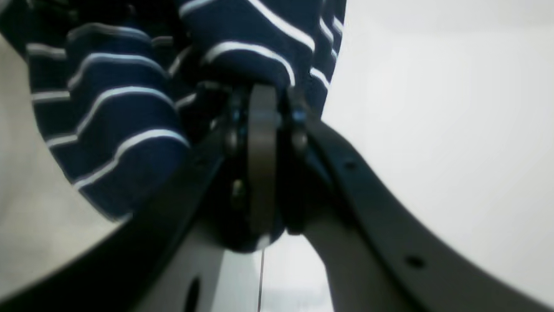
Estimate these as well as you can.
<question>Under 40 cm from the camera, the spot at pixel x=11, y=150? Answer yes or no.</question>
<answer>yes</answer>
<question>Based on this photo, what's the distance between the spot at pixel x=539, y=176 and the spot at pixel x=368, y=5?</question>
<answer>22.2 cm</answer>
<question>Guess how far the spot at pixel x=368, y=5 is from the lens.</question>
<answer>26.8 cm</answer>
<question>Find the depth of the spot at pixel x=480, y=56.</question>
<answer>29.5 cm</answer>
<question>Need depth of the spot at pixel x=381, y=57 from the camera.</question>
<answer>27.2 cm</answer>
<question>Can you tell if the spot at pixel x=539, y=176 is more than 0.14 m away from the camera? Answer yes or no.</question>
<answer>yes</answer>
